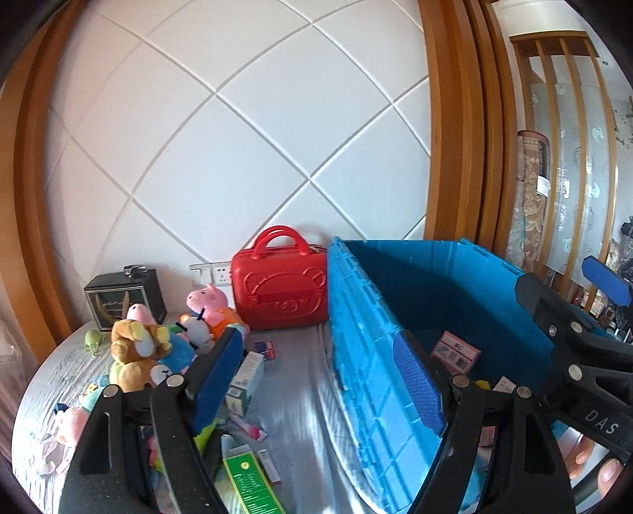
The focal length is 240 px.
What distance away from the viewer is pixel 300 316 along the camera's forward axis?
2.298 feet

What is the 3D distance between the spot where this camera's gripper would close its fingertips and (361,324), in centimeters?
19.3

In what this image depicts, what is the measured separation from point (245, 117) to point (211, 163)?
17.2cm

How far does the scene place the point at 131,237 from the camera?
63.5cm

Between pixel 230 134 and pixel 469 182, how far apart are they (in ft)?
2.651

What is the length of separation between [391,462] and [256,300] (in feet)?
1.762

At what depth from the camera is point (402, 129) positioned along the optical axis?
0.726 meters

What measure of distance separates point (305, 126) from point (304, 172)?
0.494ft

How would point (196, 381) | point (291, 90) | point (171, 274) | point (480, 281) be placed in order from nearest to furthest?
point (196, 381) < point (480, 281) < point (291, 90) < point (171, 274)

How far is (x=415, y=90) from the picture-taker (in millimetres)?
671

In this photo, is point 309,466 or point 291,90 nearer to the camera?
point 309,466

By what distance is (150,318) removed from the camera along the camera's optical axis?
404 mm

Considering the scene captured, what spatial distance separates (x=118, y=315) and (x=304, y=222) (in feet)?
2.324

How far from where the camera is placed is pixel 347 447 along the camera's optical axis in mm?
359

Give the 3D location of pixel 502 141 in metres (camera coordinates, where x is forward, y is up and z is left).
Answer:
(0.666, 0.510, -0.760)

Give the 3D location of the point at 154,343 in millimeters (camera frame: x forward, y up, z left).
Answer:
(342, -134, 282)

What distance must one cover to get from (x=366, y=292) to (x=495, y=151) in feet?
2.840

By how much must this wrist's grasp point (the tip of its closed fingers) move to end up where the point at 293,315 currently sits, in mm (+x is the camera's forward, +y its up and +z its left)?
(564, -106, 64)

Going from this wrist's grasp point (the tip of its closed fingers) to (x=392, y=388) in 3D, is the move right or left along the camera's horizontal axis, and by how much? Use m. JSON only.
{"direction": "right", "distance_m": 0.073}

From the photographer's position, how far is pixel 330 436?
384 millimetres

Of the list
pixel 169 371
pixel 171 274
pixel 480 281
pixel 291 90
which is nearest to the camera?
pixel 169 371

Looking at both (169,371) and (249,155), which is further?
(249,155)

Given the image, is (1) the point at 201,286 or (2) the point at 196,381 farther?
(1) the point at 201,286

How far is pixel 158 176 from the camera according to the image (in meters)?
0.597

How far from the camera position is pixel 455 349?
1.657 ft

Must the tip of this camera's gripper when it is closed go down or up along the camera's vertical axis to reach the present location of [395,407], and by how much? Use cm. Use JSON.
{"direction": "down", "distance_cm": 9.4}

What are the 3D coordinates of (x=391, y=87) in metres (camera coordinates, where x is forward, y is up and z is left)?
(0.655, 0.631, -0.267)
